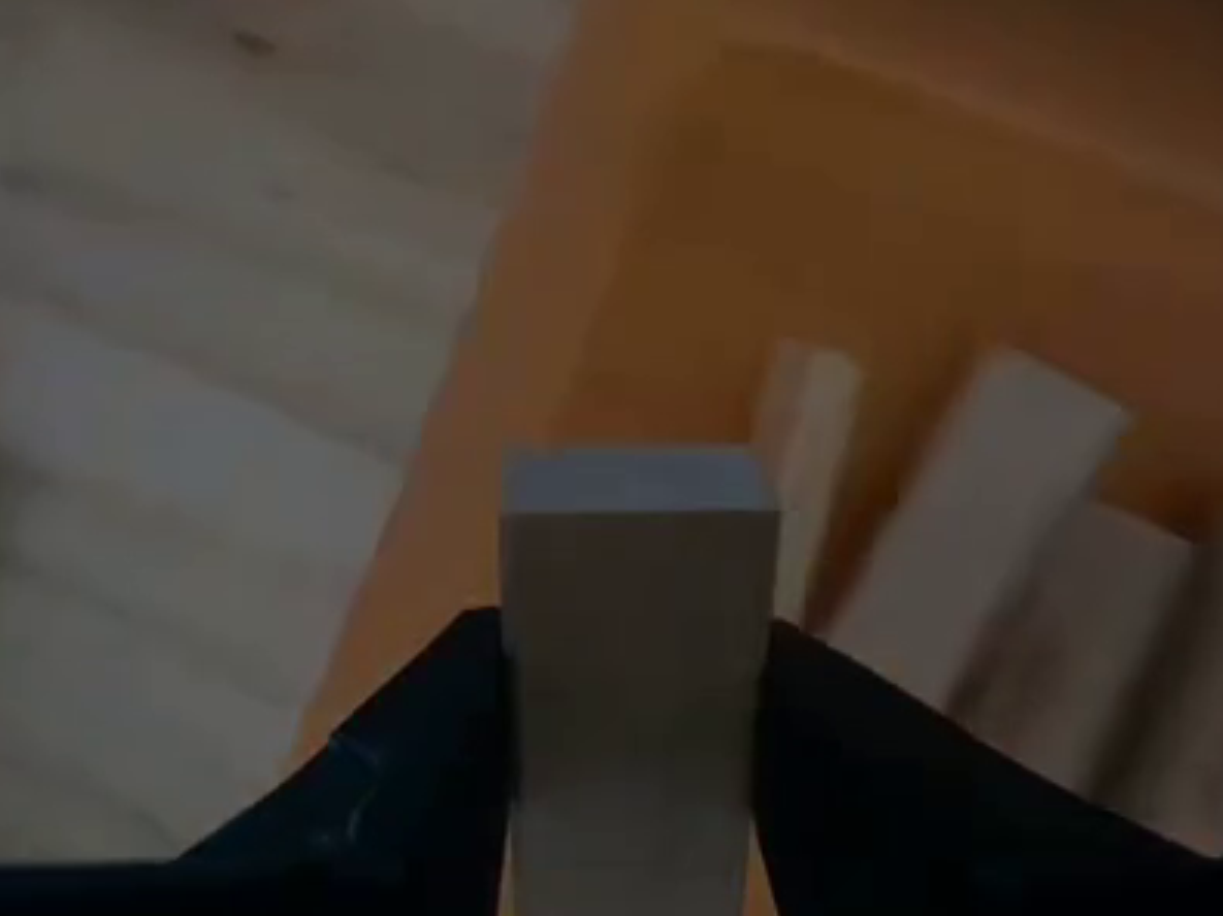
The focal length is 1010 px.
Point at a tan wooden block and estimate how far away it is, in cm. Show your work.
Location: (626, 676)
Edges: (518, 736), (750, 736)
Span in the image = 750 - 518 = 232 px
Real span ~ 2.2 cm
Distance from the camera = focal length * real span / span in the image = 1010 * 2.2 / 232 = 9.6 cm
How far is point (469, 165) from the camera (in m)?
0.195
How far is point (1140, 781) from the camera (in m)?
0.162
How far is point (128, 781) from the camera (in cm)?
21.4
